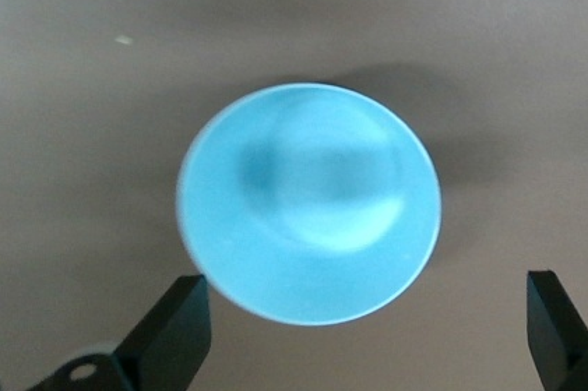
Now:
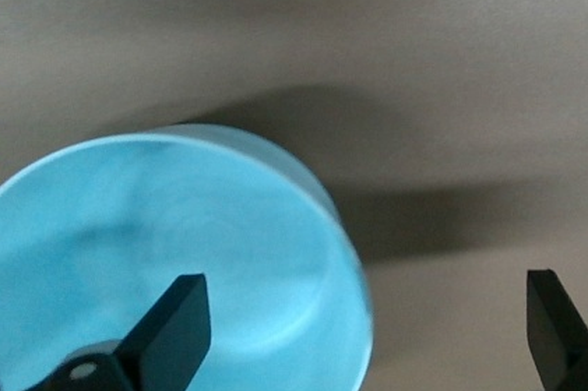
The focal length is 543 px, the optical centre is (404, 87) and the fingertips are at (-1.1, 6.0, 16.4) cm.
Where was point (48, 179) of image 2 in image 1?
[243, 113]
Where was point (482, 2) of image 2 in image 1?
[510, 8]
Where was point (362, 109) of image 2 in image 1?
[430, 80]
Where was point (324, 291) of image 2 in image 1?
[399, 208]
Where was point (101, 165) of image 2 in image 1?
[271, 106]
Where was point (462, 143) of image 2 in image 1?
[498, 105]
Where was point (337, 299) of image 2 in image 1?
[409, 211]
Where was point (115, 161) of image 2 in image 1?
[278, 104]
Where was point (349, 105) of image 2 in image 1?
[421, 77]
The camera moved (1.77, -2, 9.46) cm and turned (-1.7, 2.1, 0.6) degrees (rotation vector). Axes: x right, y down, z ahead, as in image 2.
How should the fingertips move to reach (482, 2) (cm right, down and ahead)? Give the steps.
In image 1: (510, 8)
Lens distortion: small, but the point shifts too little to triangulate reliably
Depth by eye ≈ 18.6 cm
Right of the camera = (x - centre x) × depth / focal length = (482 - 404) × 18.6 / 543 = 2.7 cm
Down from the camera = (y - centre y) × depth / focal length = (2 - 87) × 18.6 / 543 = -2.9 cm
Offset = (right, down, depth) - fingertips = (2.7, -2.9, 18.6) - (-1.1, 6.0, 16.4) = (3.8, -8.9, 2.2) cm
Would closing now pinch that exact spot? no
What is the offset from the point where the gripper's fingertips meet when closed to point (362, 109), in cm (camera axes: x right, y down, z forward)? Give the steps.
In image 1: (430, 80)
Lens distortion: small
Without the rotation = (430, 80) rotated by (1.7, -2.1, -0.6) degrees = (410, 64)
Shift in x = 410 - 362 = 48 px
Pixels from centre = 410 - 404 = 6 px
Depth = (focal length × move right - pixels from centre × move ahead) / shift = (543 × 1.77 - 6 × 9.46) / 48 = (961.11 - 56.76) / 48 = 904.35 / 48 = 18.8 cm
Right of the camera = (x - centre x) × depth / focal length = (362 - 404) × 18.8 / 543 = -1.5 cm
Down from the camera = (y - centre y) × depth / focal length = (109 - 87) × 18.8 / 543 = 0.8 cm
Offset = (right, down, depth) - fingertips = (-1.5, 0.8, 18.8) - (-1.1, 6.0, 16.4) = (-0.4, -5.2, 2.4) cm
Would closing now pinch that exact spot? no
